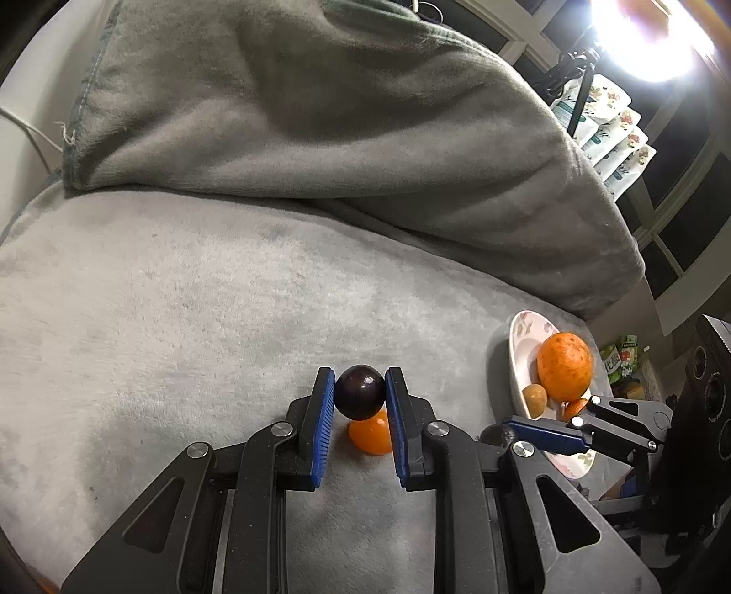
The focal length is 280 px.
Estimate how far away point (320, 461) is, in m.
0.072
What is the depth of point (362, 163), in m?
0.191
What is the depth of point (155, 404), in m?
0.097
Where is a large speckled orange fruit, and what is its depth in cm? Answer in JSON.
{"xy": [564, 366], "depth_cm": 20.2}
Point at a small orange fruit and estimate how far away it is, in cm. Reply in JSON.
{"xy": [371, 437], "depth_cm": 12.7}
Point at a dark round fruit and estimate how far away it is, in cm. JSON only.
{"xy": [360, 392], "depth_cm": 11.1}
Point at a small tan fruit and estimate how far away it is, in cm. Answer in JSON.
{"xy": [535, 395], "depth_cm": 19.1}
